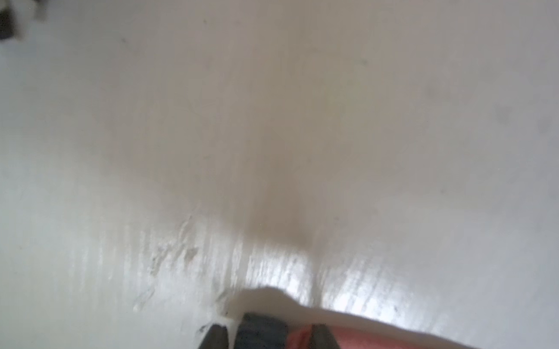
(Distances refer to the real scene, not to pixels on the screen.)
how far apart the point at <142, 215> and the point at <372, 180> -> 75 mm
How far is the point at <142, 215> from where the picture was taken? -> 95 mm
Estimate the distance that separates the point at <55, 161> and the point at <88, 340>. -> 71 mm
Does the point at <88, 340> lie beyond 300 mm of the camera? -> nope
